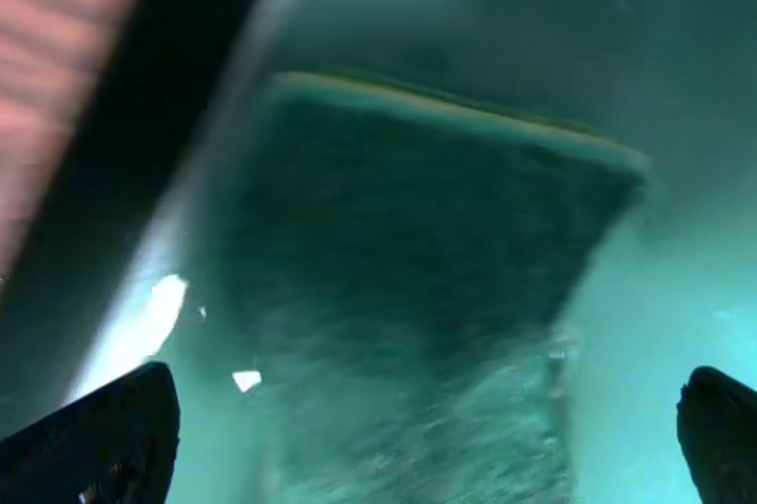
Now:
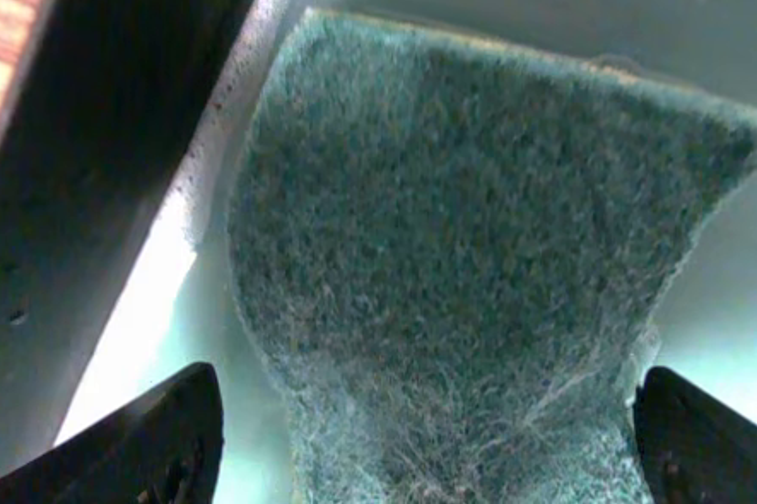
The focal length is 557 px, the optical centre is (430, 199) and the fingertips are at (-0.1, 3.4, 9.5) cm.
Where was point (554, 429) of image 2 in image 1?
[483, 415]
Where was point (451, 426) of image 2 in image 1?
[399, 412]
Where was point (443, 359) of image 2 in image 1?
[392, 357]
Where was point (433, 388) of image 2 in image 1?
[384, 380]
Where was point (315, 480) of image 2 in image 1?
[286, 463]
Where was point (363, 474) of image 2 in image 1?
[328, 456]
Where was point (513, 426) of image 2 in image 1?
[449, 412]
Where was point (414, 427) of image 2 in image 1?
[369, 414]
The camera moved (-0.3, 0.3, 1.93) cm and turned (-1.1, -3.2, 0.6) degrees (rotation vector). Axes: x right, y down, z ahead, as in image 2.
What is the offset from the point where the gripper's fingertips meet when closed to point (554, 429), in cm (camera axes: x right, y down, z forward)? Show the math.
In image 1: (483, 415)
Lens distortion: small
Without the rotation = (483, 415) rotated by (1.1, 3.2, -0.6) degrees = (516, 404)
Disparity in x = 516 − 554 = -38 px
Pixels from centre = 516 − 430 = 86 px
Depth = (focal length × move right − pixels from centre × move ahead) / disparity = (557 × (-0.3) − 86 × 1.93) / (-38) = (-167.1 − 165.98) / (-38) = -333.08 / (-38) = 8.8 cm
Right of the camera = (x − centre x) × depth / focal length = (554 − 430) × 8.8 / 557 = 2.0 cm
Down from the camera = (y − centre y) × depth / focal length = (429 − 199) × 8.8 / 557 = 3.6 cm
Offset = (right, down, depth) − fingertips = (2.0, 3.6, 8.8) − (-0.1, 3.4, 9.5) = (2.1, 0.2, -0.7) cm
If I closed now, would that point be between the fingertips? maybe
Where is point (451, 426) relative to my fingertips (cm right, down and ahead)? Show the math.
In image 1: (399, 412)
Lens distortion: small
Without the rotation = (399, 412) rotated by (1.1, 3.2, -0.6) degrees = (432, 400)
Disparity in y = 400 − 426 = -26 px
Pixels from centre = 400 − 199 = 201 px
Depth = (focal length × move down − pixels from centre × move ahead) / disparity = (557 × 0.3 − 201 × 1.93) / (-26) = (167.1 − 387.93) / (-26) = -220.83 / (-26) = 8.5 cm
Right of the camera = (x − centre x) × depth / focal length = (451 − 430) × 8.5 / 557 = 0.3 cm
Down from the camera = (y − centre y) × depth / focal length = (426 − 199) × 8.5 / 557 = 3.5 cm
Offset = (right, down, depth) − fingertips = (0.3, 3.5, 8.5) − (-0.1, 3.4, 9.5) = (0.4, 0.1, -1.0) cm
If I closed now, would that point be between the fingertips? yes
